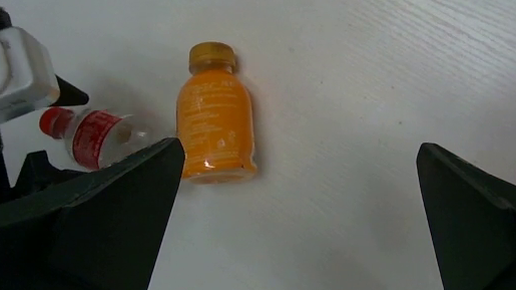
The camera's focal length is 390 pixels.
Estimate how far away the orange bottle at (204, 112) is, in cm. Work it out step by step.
True size: about 6.0 cm
Opposite edges: (178, 115), (251, 109)
Apparent size = sqrt((251 - 178)^2 + (115 - 109)^2) = 73 px
Depth = focal length * true size / apparent size = 390 * 6.0 / 73 = 32.1 cm
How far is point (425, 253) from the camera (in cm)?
32.4
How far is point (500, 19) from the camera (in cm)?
31.0
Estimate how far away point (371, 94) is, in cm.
33.9
